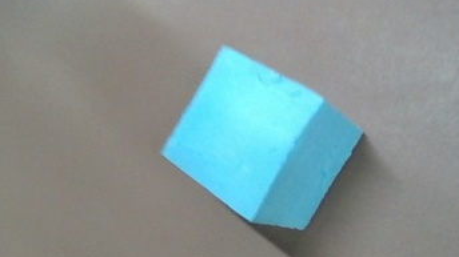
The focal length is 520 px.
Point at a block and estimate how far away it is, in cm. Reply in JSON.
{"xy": [256, 136], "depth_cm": 22.8}
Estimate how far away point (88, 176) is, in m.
0.351
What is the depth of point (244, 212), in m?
0.223
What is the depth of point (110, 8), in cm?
38.6
